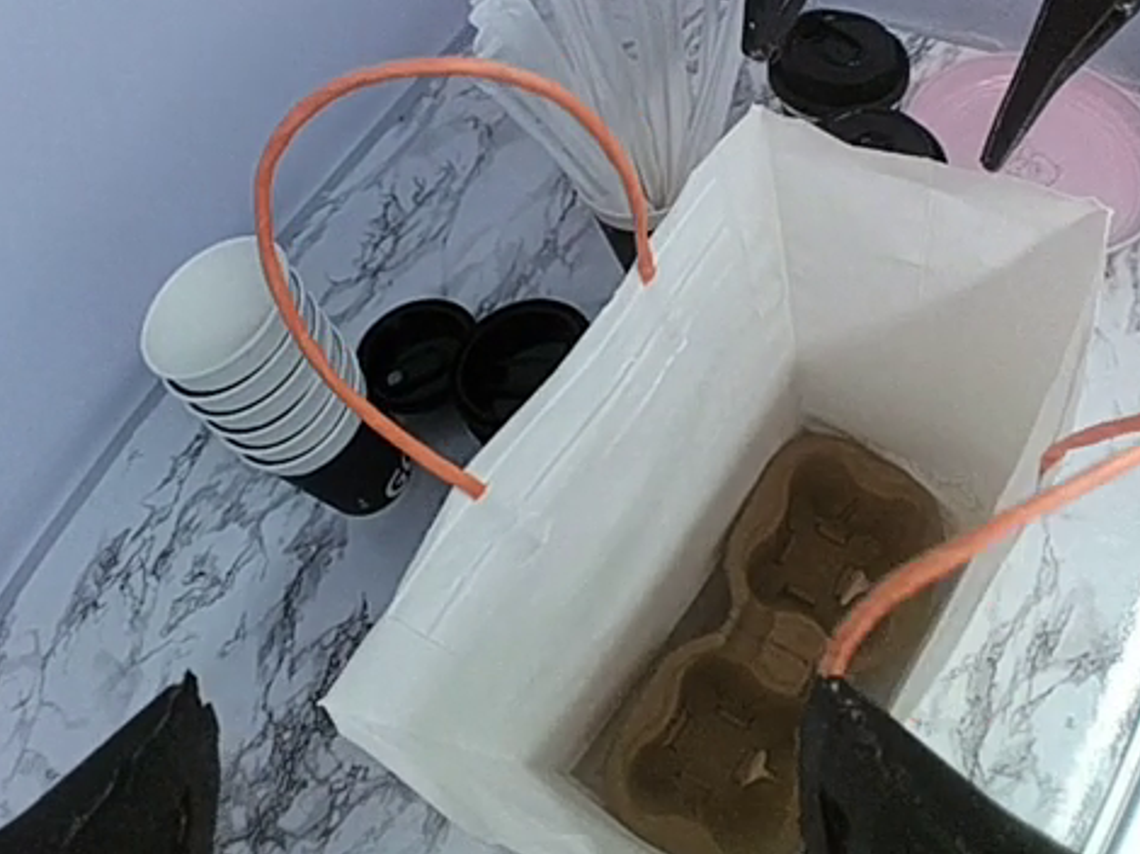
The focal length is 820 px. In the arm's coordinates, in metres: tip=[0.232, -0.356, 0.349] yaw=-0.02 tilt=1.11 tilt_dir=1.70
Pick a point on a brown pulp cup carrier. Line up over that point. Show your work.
Brown pulp cup carrier: pixel (702, 765)
Spot straight below the gripper: (709, 808)
Gap right in the picture ≈ -0.002 m
Gap up in the picture ≈ 0.023 m
Picture right, in the arm's axes = (cos(yaw), sin(yaw)) = (cos(-0.02), sin(-0.02)) = (1.000, -0.020)
Picture up, in the arm's axes = (-sin(yaw), cos(yaw)) = (0.020, 1.000)
Move = gap right × picture right + gap up × picture up = -0.002 × (1.000, -0.020) + 0.023 × (0.020, 1.000) = (-0.002, 0.023) m
New position = tip + move = (0.232, -0.356) + (-0.002, 0.023) = (0.230, -0.333) m
Distance to move = √((-0.002)² + 0.023²) = 0.023 m
Lined up before moving (within 0.02 m)? 0.023 ≥ 0.02, so no
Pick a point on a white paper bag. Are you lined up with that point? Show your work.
White paper bag: pixel (901, 304)
Spot straight below the gripper: (709, 808)
Gap right in the picture ≈ 0.103 m
Gap up in the picture ≈ 0.149 m
Picture right, in the arm's axes = (cos(yaw), sin(yaw)) = (cos(-0.02), sin(-0.02)) = (1.000, -0.020)
Picture up, in the arm's axes = (-sin(yaw), cos(yaw)) = (0.020, 1.000)
Move = gap right × picture right + gap up × picture up = 0.103 × (1.000, -0.020) + 0.149 × (0.020, 1.000) = (0.106, 0.147) m
New position = tip + move = (0.232, -0.356) + (0.106, 0.147) = (0.338, -0.209) m
Distance to move = √(0.106² + 0.147²) = 0.181 m
Lined up (within 0.02 m)? 0.181 ≥ 0.02, so no
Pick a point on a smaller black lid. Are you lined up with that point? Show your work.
Smaller black lid: pixel (840, 61)
Spot straight below the gripper: (709, 808)
Gap right in the picture ≈ 0.146 m
Gap up in the picture ≈ 0.369 m
Picture right, in the arm's axes = (cos(yaw), sin(yaw)) = (cos(-0.02), sin(-0.02)) = (1.000, -0.020)
Picture up, in the arm's axes = (-sin(yaw), cos(yaw)) = (0.020, 1.000)
Move = gap right × picture right + gap up × picture up = 0.146 × (1.000, -0.020) + 0.369 × (0.020, 1.000) = (0.153, 0.366) m
New position = tip + move = (0.232, -0.356) + (0.153, 0.366) = (0.385, 0.010) m
Distance to move = √(0.153² + 0.366²) = 0.397 m
Lined up (within 0.02 m)? 0.397 ≥ 0.02, so no
